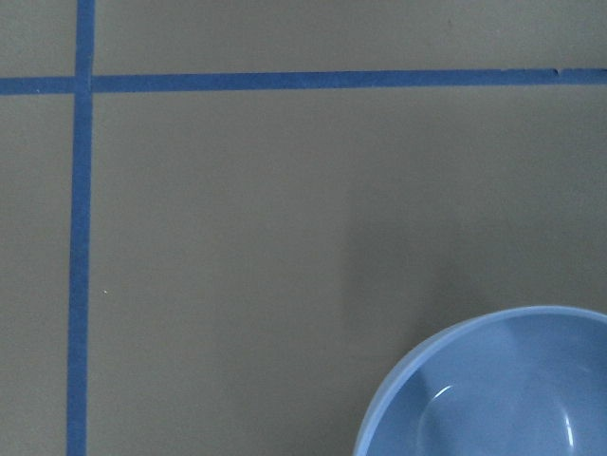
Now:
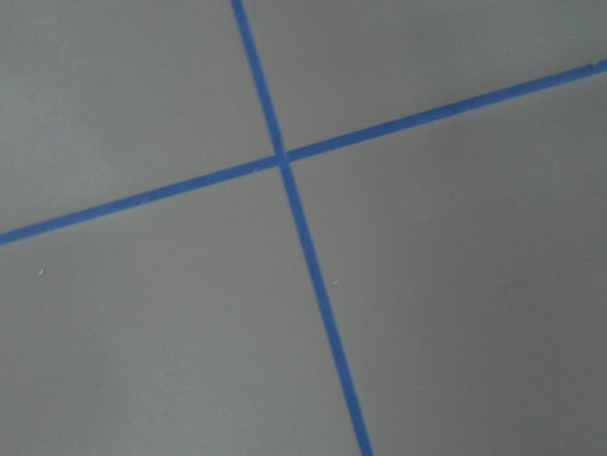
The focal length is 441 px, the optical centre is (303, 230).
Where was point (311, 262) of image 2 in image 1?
[78, 252]
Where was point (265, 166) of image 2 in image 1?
[55, 89]
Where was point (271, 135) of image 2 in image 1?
[78, 47]
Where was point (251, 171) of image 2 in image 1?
[31, 91]
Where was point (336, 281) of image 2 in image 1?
[107, 291]
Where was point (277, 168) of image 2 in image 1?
[72, 96]
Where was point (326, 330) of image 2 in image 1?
[69, 363]
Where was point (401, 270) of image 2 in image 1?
[212, 299]
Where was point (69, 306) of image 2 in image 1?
out of view
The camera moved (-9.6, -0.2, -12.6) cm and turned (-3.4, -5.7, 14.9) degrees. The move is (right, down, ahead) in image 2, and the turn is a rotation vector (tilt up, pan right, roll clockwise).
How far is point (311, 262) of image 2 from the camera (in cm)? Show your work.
Match in image 1: (78, 252)
Lens distortion: small
Without the rotation = (78, 252) rotated by (3.4, 5.7, -14.9) degrees = (140, 275)
Parallax in x = 140 - 311 = -171 px
Pixels from centre = 140 - 303 = -163 px
Depth = (focal length × move right - pixels from centre × move ahead) / parallax = (441 × (-9.6) - (-163) × (-12.6)) / (-171) = (-4233.6 - 2053.8) / (-171) = -6287.4 / (-171) = 36.8 cm
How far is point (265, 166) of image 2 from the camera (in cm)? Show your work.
Match in image 1: (55, 89)
Lens distortion: small
Without the rotation = (55, 89) rotated by (3.4, 5.7, -14.9) degrees = (77, 129)
Parallax in x = 77 - 265 = -188 px
Pixels from centre = 77 - 303 = -226 px
Depth = (focal length × move right - pixels from centre × move ahead) / parallax = (441 × (-9.6) - (-226) × (-12.6)) / (-188) = (-4233.6 - 2847.6) / (-188) = -7081.2 / (-188) = 37.7 cm
